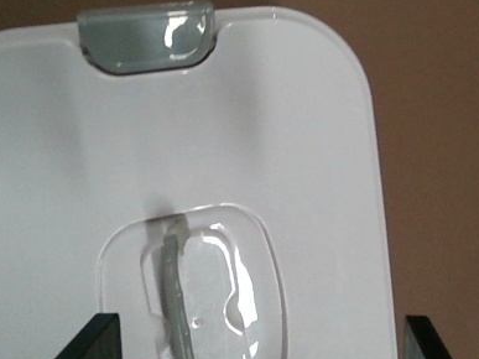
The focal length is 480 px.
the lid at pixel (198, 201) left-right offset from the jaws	40 millimetres left
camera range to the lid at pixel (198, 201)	258 millimetres
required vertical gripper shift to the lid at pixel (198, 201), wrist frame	32 millimetres up
